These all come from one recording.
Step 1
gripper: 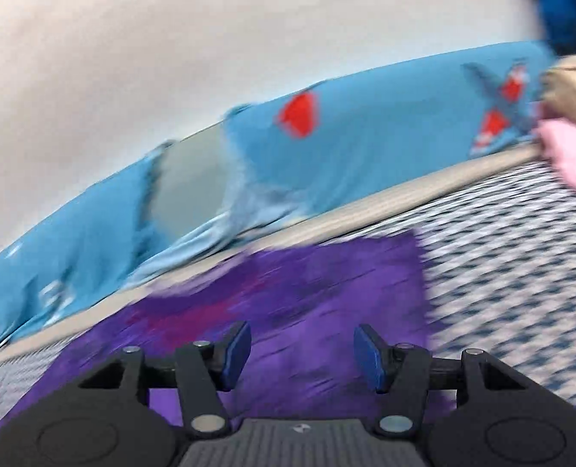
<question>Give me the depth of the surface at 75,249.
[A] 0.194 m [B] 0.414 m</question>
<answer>[B] 0.414 m</answer>
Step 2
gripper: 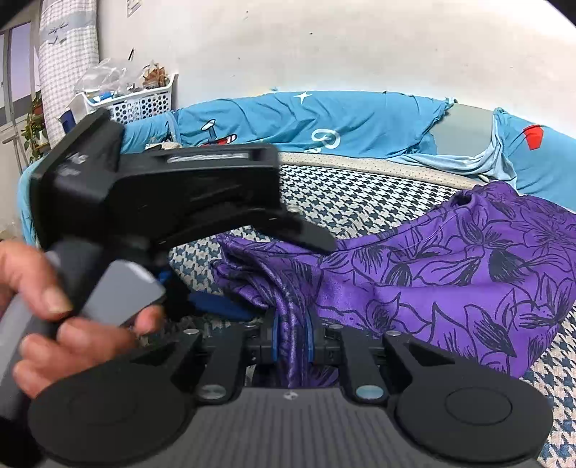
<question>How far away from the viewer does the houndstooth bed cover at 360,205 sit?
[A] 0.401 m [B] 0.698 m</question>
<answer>[A] 0.401 m</answer>
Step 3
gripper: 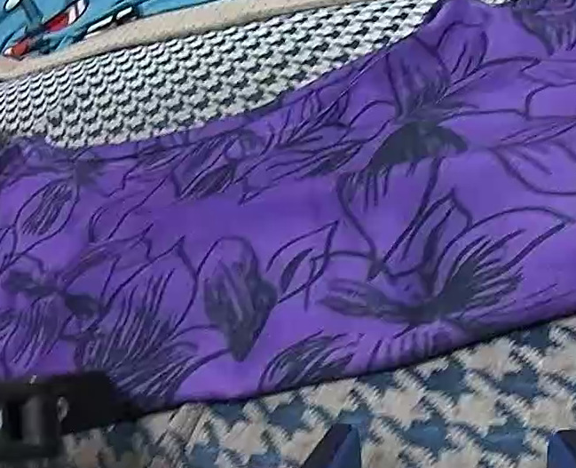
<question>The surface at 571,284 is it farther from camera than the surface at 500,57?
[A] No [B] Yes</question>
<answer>[A] No</answer>
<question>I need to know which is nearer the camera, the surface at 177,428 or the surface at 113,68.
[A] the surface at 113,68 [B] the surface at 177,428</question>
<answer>[B] the surface at 177,428</answer>
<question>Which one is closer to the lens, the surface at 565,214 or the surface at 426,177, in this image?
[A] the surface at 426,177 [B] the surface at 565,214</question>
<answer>[B] the surface at 565,214</answer>
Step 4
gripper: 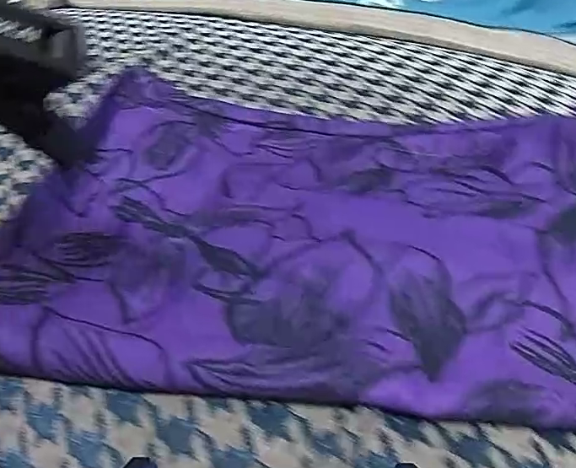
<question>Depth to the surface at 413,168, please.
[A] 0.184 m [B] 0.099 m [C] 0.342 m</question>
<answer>[C] 0.342 m</answer>
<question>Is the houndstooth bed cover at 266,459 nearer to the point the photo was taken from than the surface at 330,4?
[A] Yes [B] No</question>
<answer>[A] Yes</answer>
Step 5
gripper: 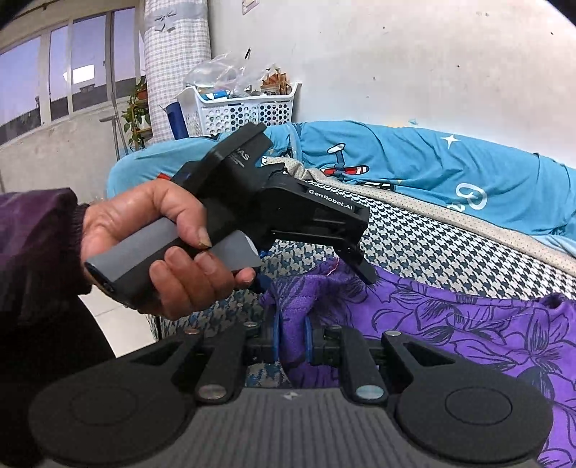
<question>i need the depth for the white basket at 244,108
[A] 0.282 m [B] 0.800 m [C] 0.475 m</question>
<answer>[B] 0.800 m</answer>
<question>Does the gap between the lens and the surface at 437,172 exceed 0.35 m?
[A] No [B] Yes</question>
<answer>[B] Yes</answer>
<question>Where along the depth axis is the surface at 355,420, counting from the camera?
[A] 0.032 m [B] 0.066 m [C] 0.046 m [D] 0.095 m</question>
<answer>[C] 0.046 m</answer>
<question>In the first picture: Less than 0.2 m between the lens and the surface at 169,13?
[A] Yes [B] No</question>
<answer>[B] No</answer>
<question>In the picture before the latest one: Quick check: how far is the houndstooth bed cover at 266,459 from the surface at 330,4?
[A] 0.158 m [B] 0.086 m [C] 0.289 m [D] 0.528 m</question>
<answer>[D] 0.528 m</answer>
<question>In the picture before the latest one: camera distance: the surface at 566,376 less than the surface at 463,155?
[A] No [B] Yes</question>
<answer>[B] Yes</answer>
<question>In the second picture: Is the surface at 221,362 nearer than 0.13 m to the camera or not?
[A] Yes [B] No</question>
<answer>[A] Yes</answer>
